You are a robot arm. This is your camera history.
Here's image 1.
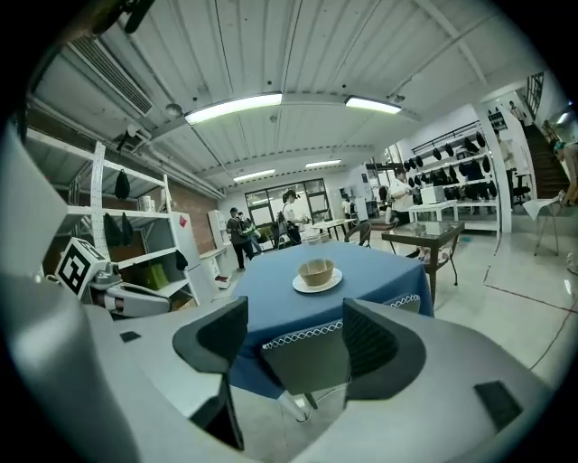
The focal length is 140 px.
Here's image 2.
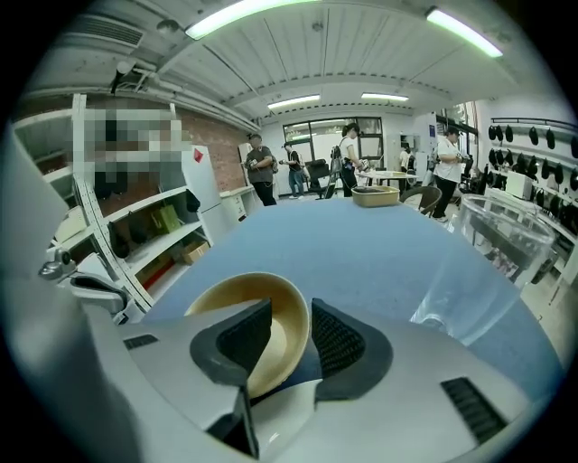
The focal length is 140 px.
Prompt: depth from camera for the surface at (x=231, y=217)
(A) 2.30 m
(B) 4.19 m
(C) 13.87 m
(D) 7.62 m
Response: (A) 2.30 m

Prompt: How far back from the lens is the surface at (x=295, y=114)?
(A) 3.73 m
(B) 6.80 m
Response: (A) 3.73 m

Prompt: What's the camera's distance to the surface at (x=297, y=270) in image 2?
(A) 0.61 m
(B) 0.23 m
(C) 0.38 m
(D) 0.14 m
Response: (B) 0.23 m

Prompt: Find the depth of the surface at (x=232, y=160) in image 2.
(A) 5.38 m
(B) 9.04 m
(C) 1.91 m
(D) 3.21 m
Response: (D) 3.21 m

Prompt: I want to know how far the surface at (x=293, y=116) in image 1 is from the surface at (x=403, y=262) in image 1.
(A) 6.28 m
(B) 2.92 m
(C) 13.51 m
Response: (B) 2.92 m

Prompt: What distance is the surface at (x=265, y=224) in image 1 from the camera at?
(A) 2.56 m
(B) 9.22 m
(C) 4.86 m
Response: (C) 4.86 m

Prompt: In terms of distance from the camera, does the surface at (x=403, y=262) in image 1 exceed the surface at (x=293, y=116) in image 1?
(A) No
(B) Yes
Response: (A) No

